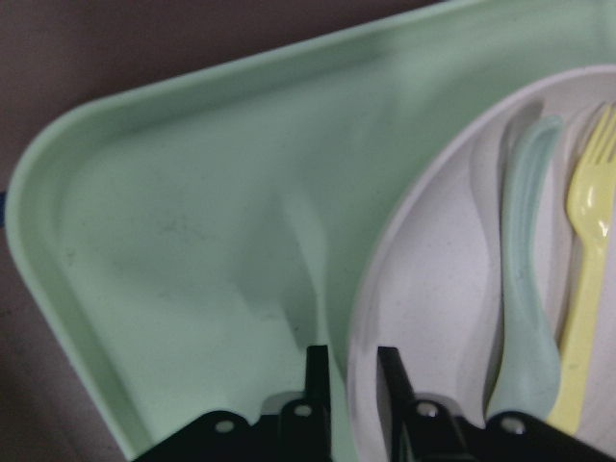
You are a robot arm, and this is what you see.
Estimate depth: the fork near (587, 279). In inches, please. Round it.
roughly 8 inches
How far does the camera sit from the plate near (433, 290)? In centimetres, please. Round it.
roughly 18 centimetres
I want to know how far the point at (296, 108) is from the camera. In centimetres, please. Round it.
roughly 15 centimetres
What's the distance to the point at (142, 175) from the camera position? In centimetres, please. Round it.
roughly 13 centimetres
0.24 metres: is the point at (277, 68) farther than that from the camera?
no
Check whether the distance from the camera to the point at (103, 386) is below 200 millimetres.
yes
